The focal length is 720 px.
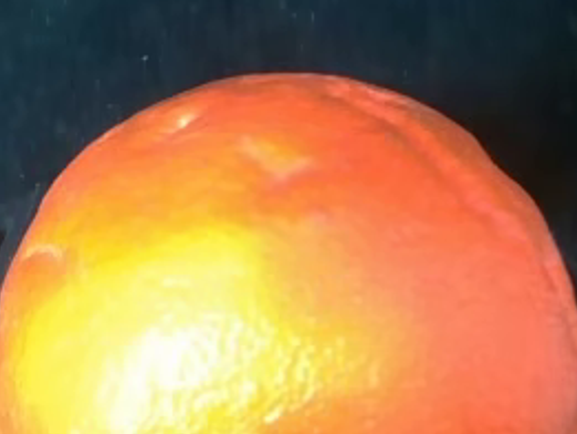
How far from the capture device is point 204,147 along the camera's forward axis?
71mm

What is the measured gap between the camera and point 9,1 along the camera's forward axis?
0.332 feet

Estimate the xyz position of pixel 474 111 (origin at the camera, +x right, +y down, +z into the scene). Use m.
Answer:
(0.028, -0.016, 0.115)

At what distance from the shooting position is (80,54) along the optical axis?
0.106 meters

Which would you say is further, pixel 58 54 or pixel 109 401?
pixel 58 54

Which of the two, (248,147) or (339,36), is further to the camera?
(339,36)

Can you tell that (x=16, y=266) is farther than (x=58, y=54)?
No

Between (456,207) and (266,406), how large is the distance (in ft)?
0.085

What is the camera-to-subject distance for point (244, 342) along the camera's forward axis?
5.8cm

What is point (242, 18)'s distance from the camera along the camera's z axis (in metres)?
0.106

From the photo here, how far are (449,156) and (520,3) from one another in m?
0.046

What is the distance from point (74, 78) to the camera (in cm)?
10.7

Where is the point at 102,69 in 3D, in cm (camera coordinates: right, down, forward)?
(-2.8, -2.2, 10.7)

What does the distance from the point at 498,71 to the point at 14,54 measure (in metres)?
0.072

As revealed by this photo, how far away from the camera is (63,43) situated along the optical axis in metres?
0.105

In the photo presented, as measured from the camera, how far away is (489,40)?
0.363 feet

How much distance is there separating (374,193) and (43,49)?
6.3 cm

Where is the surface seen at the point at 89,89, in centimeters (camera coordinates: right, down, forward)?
(-3.0, -1.9, 10.8)

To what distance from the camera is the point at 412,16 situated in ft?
0.355
